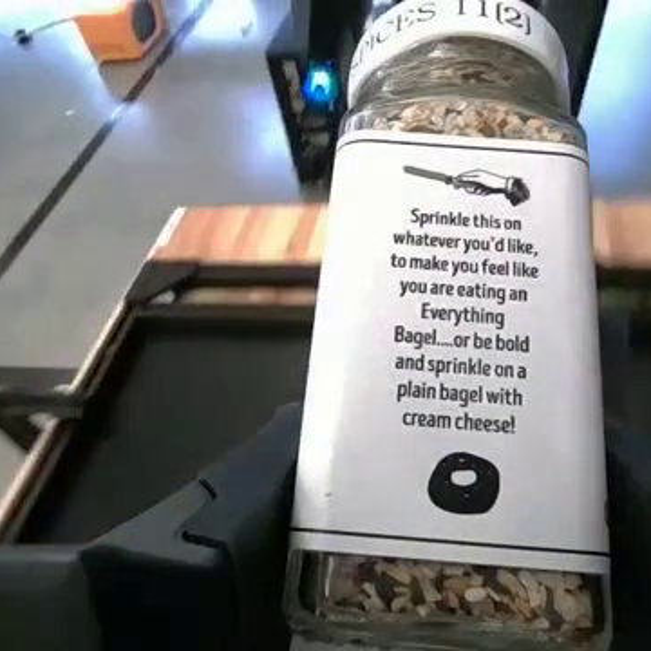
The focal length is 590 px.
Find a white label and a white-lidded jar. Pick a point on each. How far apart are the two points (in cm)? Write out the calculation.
White label: at (451, 469), depth ≈ 7.7 cm
White-lidded jar: at (451, 541), depth ≈ 7.4 cm
Gap in the image plane ≈ 0.8 cm
Depth gap = 7.7 - 7.4 = 0.3 cm
Distance = √(gap in the image plane² + depth gap²) = √(0.8² + 0.3²) = 0.9 cm
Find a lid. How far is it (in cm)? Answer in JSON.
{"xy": [405, 29], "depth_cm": 10.4}
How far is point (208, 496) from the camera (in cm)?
6.9
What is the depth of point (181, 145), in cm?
260.2
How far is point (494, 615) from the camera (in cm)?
7.1
